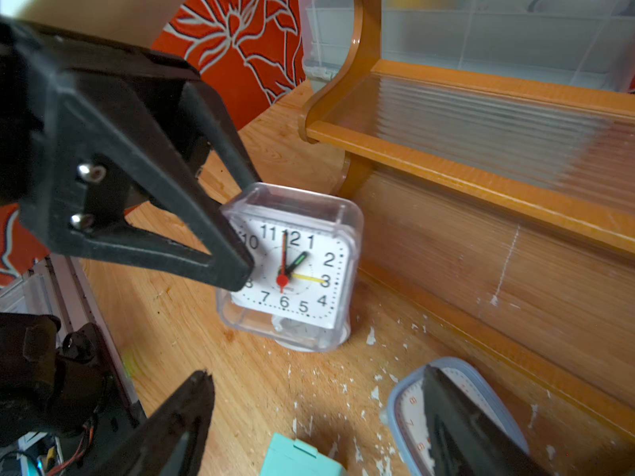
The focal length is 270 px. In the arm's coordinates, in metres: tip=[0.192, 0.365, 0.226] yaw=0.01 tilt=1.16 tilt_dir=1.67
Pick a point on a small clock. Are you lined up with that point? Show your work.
Small clock: at (298, 230)
Spot straight below the gripper: (360, 435)
Gap right in the image ≈ -0.004 m
Gap up in the image ≈ 0.048 m
Image right, in the arm's axes = (cos(yaw), sin(yaw)) = (cos(0.01), sin(0.01)) = (1.000, 0.010)
Image up, in the arm's axes = (-sin(yaw), cos(yaw)) = (-0.010, 1.000)
Move = gap right × image right + gap up × image up = -0.004 × (1.000, 0.010) + 0.048 × (-0.010, 1.000) = (-0.004, 0.048) m
New position = tip + move = (0.192, 0.365) + (-0.004, 0.048) = (0.188, 0.413) m
Distance to move = √((-0.004)² + 0.048²) = 0.048 m
Lined up (within 0.02 m)? 0.048 ≥ 0.02, so no
